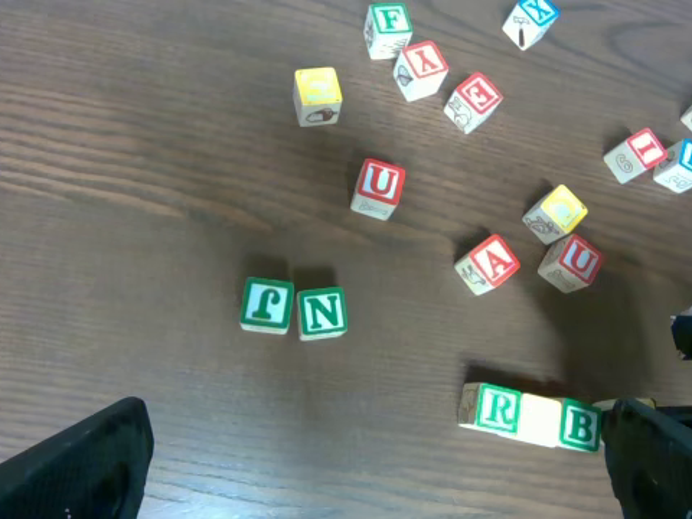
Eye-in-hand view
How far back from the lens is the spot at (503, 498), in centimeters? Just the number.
31.5

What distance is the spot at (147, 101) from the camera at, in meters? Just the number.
0.355

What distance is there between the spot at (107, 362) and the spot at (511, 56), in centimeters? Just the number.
40.9

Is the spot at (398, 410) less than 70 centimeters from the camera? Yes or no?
Yes.

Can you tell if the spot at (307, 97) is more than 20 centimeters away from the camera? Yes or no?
Yes.

